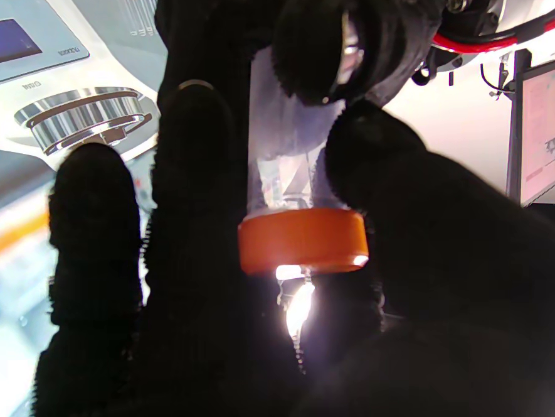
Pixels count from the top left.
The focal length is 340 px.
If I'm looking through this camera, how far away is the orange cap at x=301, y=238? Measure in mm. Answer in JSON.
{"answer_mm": 88}

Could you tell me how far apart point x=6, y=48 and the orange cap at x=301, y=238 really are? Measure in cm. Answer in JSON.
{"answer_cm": 69.5}

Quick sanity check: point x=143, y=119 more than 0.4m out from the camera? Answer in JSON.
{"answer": true}

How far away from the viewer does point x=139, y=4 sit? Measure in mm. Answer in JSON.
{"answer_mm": 848}

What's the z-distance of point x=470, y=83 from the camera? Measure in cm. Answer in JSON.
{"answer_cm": 332.5}

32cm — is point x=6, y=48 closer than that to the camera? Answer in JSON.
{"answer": false}

